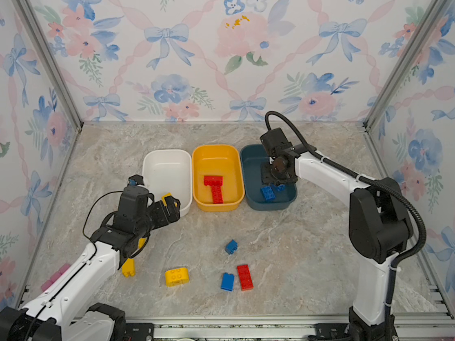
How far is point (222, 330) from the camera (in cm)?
78.0
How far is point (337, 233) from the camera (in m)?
0.934
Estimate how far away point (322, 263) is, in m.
0.884
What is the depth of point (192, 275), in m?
0.858
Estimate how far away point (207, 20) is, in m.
0.945
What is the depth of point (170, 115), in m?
1.243
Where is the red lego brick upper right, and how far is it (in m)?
(209, 180), 1.022 m
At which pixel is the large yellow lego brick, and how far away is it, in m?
(178, 276), 0.821 m
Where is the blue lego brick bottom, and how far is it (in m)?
(227, 284), 0.836 m
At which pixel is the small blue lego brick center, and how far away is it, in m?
(232, 245), 0.890 m
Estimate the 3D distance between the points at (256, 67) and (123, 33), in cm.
46.1
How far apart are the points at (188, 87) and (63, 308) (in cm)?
85.3
